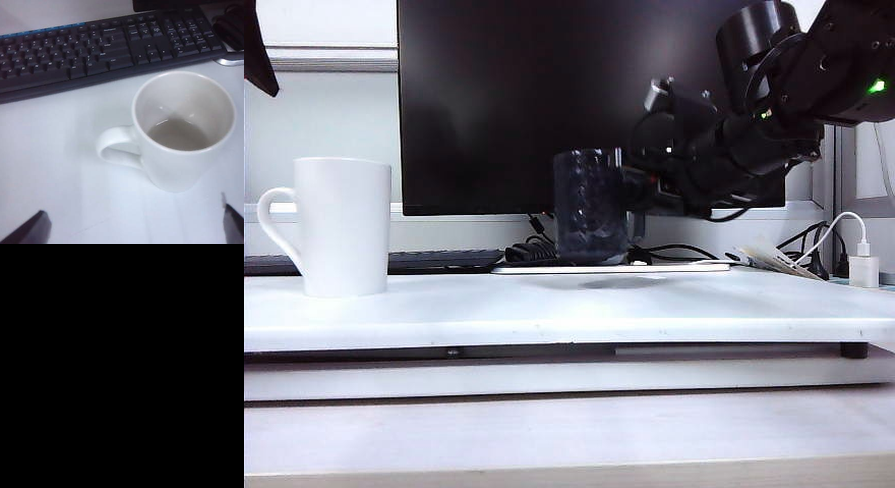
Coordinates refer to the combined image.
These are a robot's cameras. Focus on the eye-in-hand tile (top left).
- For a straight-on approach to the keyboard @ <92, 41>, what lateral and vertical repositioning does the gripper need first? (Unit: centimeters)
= 9.9 to the left / 1.2 up
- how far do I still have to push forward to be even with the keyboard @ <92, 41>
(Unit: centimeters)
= 32.9
